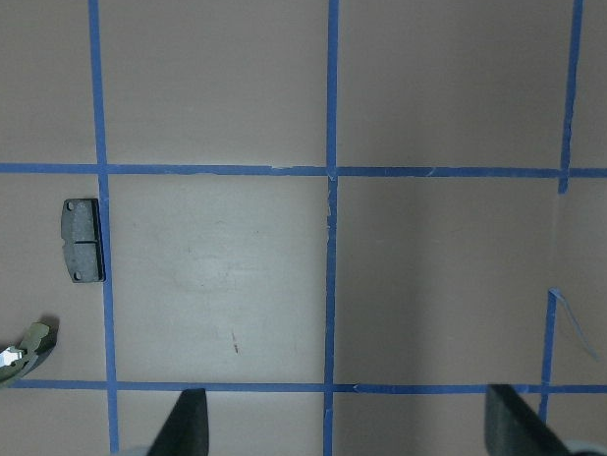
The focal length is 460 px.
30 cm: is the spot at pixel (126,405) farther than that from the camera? yep
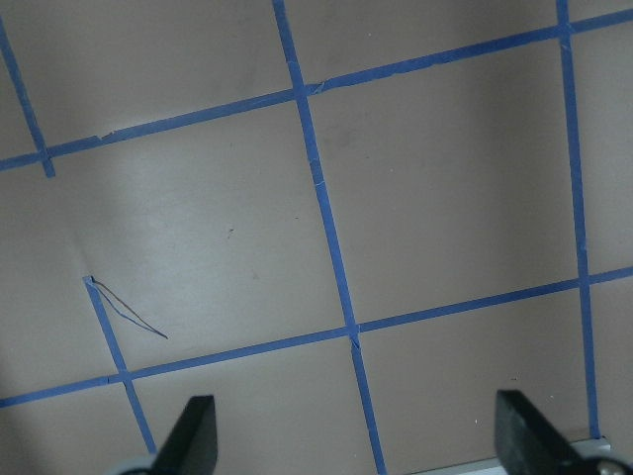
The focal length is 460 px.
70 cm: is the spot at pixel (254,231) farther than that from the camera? nope
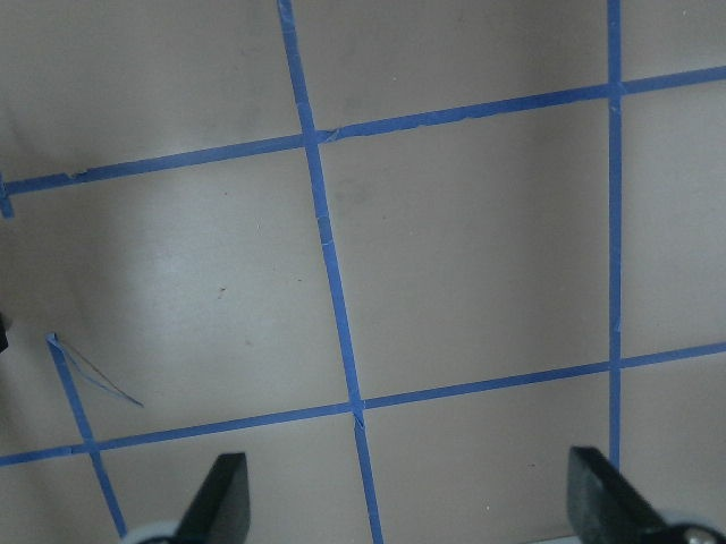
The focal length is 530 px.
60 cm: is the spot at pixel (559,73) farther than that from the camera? nope
